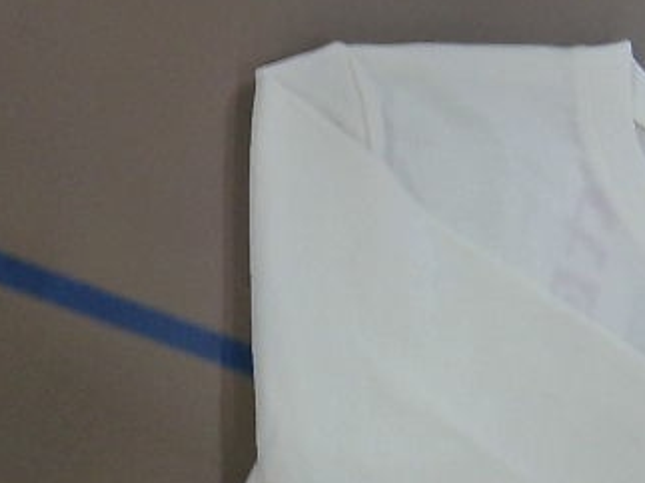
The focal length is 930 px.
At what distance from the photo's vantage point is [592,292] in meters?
0.349

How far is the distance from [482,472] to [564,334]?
0.062 m

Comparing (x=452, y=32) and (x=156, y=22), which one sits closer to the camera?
(x=156, y=22)

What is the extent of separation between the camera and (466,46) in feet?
1.228

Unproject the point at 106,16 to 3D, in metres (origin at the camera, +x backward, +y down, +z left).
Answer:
(-0.327, -0.080, 0.077)

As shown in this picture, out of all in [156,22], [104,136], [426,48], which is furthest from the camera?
[426,48]

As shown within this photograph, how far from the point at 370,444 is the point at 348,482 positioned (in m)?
0.015

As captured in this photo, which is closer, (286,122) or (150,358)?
(150,358)

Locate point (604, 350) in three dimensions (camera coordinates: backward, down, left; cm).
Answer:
(-34.2, 3.9, -10.0)

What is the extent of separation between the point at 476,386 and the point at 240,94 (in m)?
0.131

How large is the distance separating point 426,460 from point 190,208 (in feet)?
0.372

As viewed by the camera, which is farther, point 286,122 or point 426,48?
point 426,48

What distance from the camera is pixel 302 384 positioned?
0.985ft

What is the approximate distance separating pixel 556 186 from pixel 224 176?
5.12 inches

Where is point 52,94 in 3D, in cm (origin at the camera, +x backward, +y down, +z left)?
(-31.0, -5.0, 9.1)

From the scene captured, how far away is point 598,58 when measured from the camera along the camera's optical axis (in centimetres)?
39.3

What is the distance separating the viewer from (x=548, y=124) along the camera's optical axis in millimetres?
373

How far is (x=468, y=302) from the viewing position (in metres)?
0.331

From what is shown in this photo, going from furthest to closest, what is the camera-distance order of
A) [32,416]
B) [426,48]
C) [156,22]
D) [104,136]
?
[426,48], [156,22], [104,136], [32,416]

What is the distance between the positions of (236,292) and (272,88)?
81 millimetres

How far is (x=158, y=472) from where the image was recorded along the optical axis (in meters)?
0.275

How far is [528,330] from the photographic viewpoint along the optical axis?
335 millimetres

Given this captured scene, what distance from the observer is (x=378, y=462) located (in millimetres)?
299
